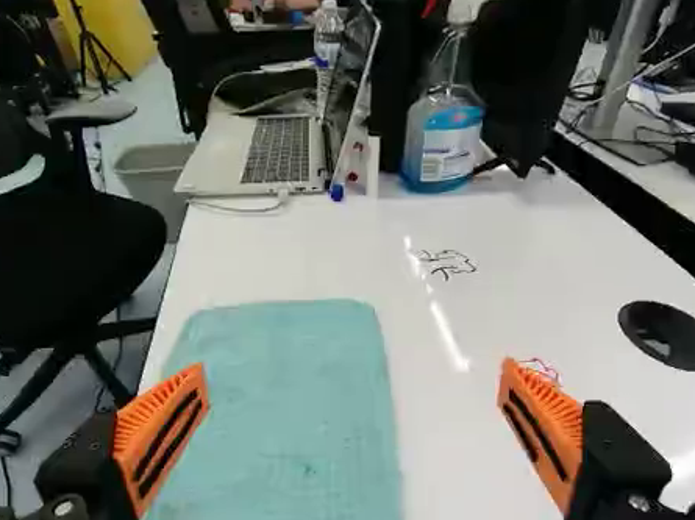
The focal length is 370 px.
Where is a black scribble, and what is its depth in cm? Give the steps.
Location: (445, 263)
Edge pixels: (422, 265), (477, 265)
Size in the image = 477 - 422 = 55 px
Actual size: about 6.6 cm
Depth = focal length * actual size / size in the image = 370 * 6.6 / 55 = 44.4 cm
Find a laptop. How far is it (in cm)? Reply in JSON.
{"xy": [269, 150], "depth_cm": 64.5}
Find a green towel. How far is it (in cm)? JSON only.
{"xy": [269, 447], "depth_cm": 26.8}
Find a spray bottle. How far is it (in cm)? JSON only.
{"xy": [444, 119], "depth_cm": 49.5}
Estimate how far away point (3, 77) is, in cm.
264.5
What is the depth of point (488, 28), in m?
0.535
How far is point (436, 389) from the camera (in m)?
0.320
